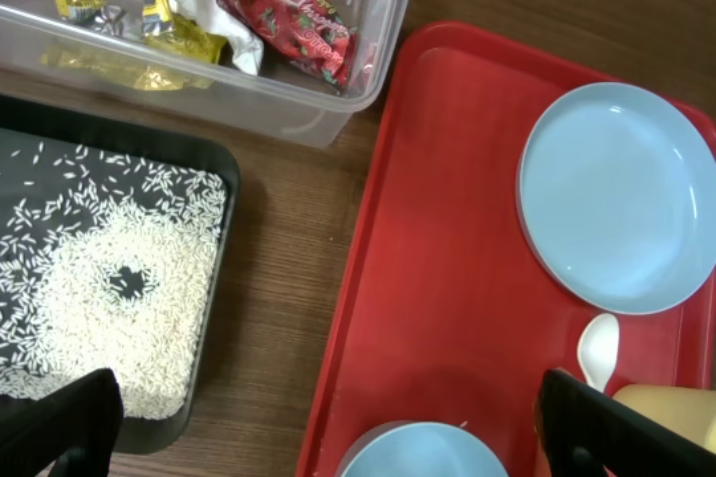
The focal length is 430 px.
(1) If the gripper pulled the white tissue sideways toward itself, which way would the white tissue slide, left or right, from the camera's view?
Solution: right
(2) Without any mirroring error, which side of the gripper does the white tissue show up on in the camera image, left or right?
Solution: left
